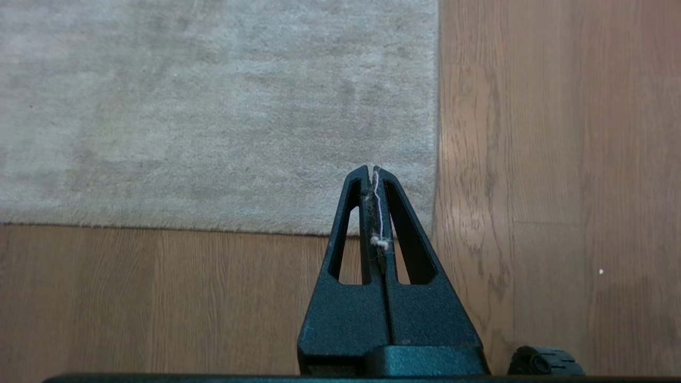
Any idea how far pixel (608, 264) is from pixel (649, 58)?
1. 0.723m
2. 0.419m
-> 2.
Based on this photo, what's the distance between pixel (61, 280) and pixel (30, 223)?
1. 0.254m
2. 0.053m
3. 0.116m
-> 3.
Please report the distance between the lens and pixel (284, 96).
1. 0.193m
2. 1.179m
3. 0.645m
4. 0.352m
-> 3.
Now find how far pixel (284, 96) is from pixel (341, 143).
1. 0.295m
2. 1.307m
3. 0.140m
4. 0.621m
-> 3.
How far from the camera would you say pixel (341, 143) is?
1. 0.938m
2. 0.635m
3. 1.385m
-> 2.
